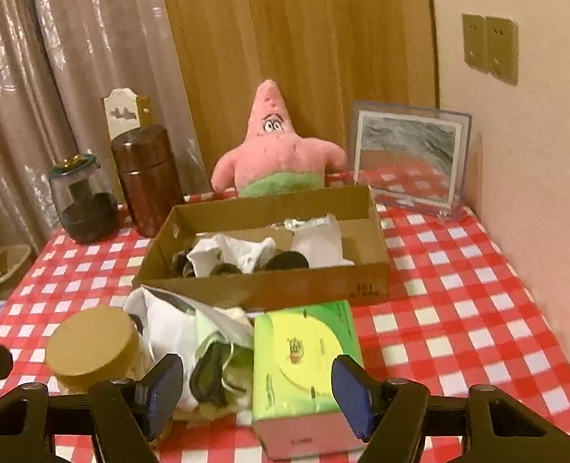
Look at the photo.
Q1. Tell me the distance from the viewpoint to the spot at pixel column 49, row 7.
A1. Depth: 131 cm.

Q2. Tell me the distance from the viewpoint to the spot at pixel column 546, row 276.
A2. Depth: 43 cm.

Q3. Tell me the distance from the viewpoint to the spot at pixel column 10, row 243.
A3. Depth: 193 cm.

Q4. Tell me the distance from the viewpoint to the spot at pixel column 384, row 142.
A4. Depth: 67 cm.

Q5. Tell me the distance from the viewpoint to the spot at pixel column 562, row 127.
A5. Depth: 36 cm.

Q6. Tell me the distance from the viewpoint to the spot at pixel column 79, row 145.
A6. Depth: 165 cm.

